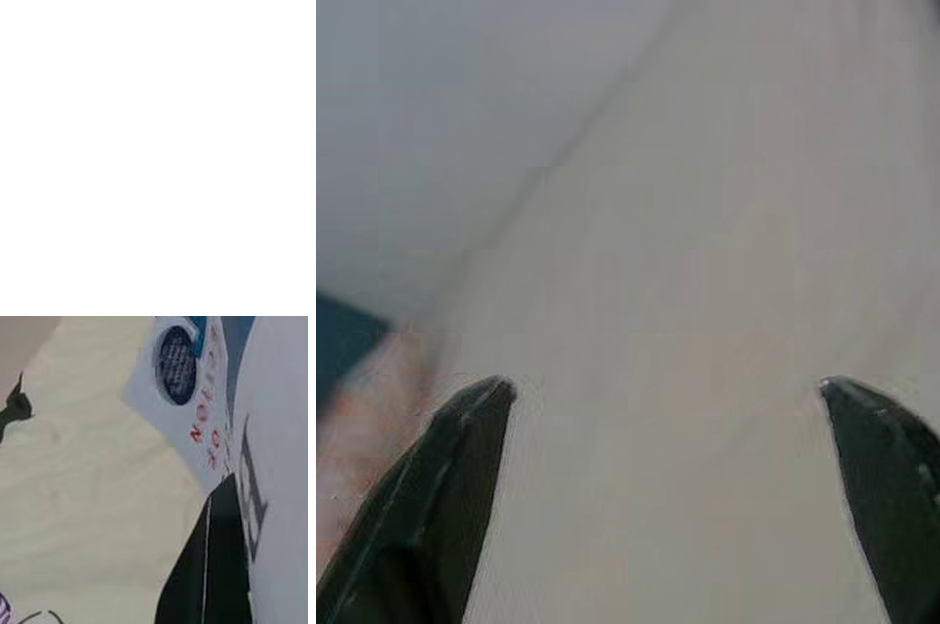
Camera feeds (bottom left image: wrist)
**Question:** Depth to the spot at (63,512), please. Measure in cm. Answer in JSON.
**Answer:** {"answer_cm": 36.6}

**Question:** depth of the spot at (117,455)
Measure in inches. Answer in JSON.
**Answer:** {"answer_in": 14.9}

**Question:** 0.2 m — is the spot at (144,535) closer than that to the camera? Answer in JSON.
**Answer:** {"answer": false}

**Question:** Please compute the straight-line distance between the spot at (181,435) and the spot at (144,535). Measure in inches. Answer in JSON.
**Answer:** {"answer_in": 5.0}

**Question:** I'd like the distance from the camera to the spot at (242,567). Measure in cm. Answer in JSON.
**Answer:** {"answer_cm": 7.3}

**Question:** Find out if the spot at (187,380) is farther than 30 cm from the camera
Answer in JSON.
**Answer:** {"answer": false}

